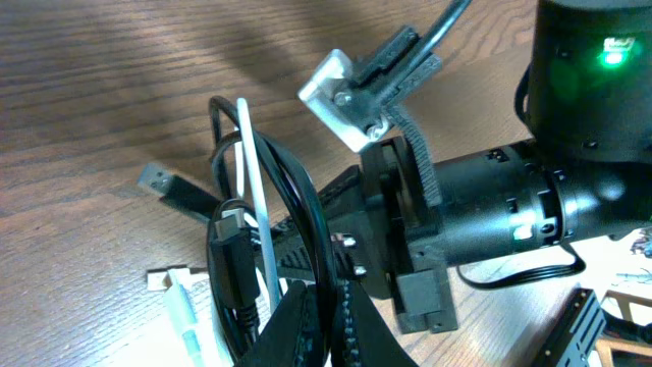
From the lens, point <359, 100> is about 13.1cm away.
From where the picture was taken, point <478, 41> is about 46.1cm away.
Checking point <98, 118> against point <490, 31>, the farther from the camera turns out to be point <490, 31>.
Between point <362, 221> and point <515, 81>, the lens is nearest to point <362, 221>.
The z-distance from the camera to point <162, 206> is 22.9cm.
